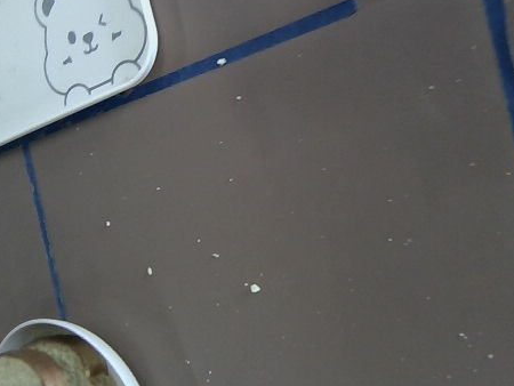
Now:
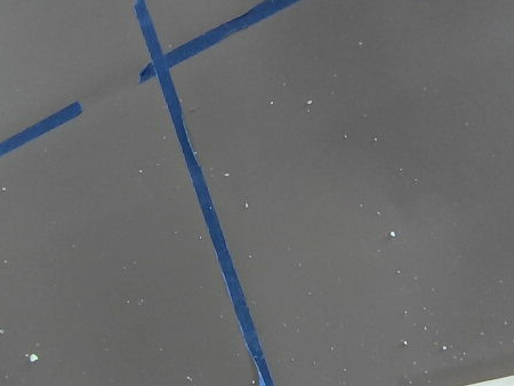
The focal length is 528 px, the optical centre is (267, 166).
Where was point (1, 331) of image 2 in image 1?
[216, 255]
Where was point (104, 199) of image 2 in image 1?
[374, 117]
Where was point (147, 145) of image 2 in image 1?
[447, 56]
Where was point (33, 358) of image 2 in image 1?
[254, 288]
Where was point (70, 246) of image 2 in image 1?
[319, 169]
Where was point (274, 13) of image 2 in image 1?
out of view
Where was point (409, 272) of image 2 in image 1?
out of view
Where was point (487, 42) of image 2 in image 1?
out of view
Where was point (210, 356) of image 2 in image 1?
[499, 315]
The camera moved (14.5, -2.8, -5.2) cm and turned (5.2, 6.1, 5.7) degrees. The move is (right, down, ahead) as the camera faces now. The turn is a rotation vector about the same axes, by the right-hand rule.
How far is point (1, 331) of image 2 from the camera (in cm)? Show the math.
Same point in image 1: (216, 255)
Lens distortion: small
Corrected for the turn = (216, 255) rotated by (-5.2, -6.1, -5.7) degrees = (169, 315)
Parallax in x = 169 - 1 = 168 px
Pixels from centre = 169 - 267 = -98 px
Depth = (focal length * move right - pixels from centre * move ahead) / parallax = (528 * 14.5 - (-98) * (-5.2)) / 168 = (7656 - 509.6) / 168 = 7146.4 / 168 = 42.5 cm
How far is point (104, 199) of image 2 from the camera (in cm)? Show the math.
Same point in image 1: (374, 117)
Lens distortion: small
Corrected for the turn = (374, 117) rotated by (-5.2, -6.1, -5.7) degrees = (313, 158)
Parallax in x = 313 - 104 = 209 px
Pixels from centre = 313 - 267 = 46 px
Depth = (focal length * move right - pixels from centre * move ahead) / parallax = (528 * 14.5 - 46 * (-5.2)) / 209 = (7656 - (-239.2)) / 209 = 7895.2 / 209 = 37.8 cm
